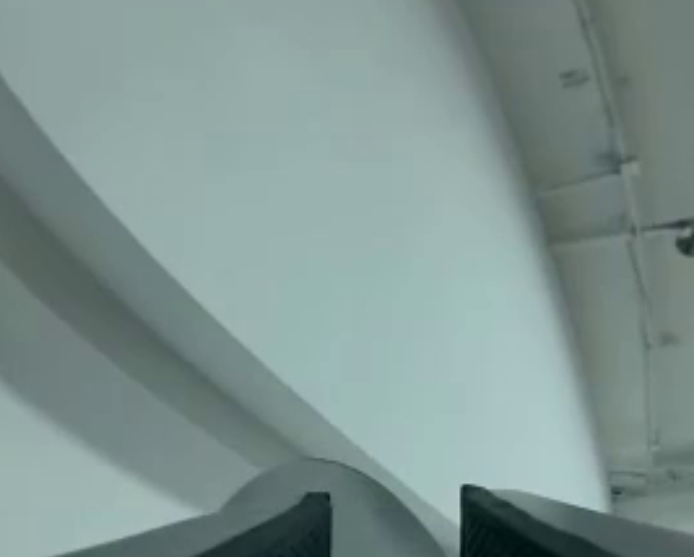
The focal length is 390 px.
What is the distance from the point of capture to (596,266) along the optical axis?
1.75 meters

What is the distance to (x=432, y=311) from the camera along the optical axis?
70.2 cm

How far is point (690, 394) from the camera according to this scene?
2060 mm

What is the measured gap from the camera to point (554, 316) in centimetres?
162.2

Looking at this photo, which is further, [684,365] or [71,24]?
[684,365]

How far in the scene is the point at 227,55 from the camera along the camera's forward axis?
0.41 meters

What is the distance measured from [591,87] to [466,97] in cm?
60.3

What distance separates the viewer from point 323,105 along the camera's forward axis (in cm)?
54.6

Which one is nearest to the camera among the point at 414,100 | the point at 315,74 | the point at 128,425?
the point at 128,425

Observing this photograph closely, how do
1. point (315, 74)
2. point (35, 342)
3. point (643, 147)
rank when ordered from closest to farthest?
point (35, 342)
point (315, 74)
point (643, 147)

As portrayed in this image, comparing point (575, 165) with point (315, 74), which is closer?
point (315, 74)

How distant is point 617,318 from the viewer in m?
1.91

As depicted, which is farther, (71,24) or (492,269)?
(492,269)

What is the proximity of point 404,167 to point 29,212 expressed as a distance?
0.58 metres

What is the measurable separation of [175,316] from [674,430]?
354.6 centimetres

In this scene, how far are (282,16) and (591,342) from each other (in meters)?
2.37

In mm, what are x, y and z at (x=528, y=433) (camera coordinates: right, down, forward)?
(553, 473, 1069)

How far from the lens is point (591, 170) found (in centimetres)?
146.3

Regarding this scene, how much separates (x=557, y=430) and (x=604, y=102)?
52.13 inches

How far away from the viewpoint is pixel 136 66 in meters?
0.33

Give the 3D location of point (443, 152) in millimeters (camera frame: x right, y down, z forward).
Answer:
(221, -296, 876)

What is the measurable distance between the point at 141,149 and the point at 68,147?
6.4 centimetres

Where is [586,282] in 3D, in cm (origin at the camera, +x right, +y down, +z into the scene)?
(124.8, 1.0, 183.9)
